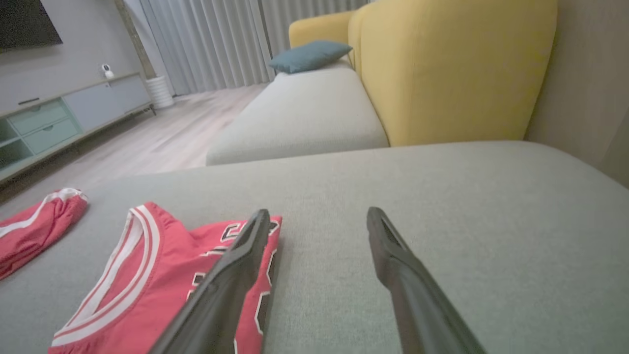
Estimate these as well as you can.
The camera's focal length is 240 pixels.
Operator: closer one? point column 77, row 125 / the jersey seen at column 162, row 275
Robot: The jersey seen at column 162, row 275.
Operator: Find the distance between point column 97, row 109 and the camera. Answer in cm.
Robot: 212.2 cm.
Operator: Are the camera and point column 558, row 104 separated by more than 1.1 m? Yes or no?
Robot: No.
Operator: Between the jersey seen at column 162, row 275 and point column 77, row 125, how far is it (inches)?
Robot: 102.4 in.
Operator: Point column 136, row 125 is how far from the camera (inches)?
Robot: 101.6 in.
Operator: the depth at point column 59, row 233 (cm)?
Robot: 39.2 cm.
